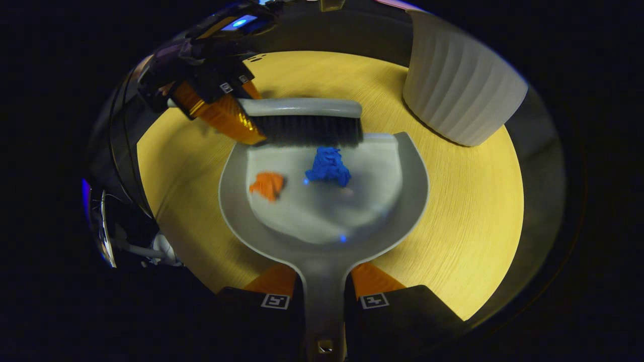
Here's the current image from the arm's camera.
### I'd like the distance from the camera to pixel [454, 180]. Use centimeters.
About 15.5 cm from the camera.

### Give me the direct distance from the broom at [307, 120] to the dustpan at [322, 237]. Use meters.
They're about 0.132 m apart.

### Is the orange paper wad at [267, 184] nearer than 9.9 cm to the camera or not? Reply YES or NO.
NO.

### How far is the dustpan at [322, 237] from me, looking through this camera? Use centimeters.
14.6 cm, roughly.

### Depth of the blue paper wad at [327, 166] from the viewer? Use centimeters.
It's 16.2 cm away.

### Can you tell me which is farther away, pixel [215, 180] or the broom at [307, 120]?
Pixel [215, 180] is further.

